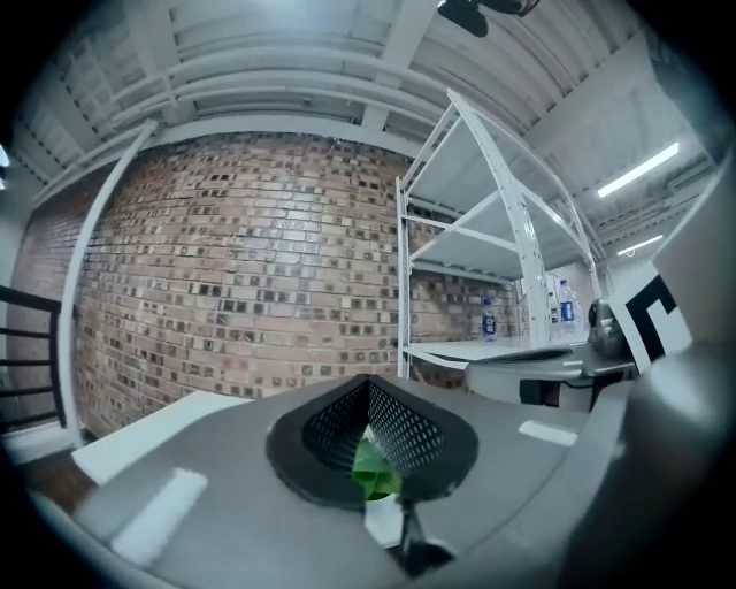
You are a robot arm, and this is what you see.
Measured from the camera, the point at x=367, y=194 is 0.910 metres away.
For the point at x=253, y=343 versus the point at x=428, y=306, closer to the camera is the point at x=253, y=343.
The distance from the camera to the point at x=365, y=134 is 1.033 metres.
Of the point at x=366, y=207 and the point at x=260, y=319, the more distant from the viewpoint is the point at x=366, y=207.
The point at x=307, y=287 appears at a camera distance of 0.727 metres.
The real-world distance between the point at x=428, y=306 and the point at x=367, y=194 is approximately 0.703 metres.
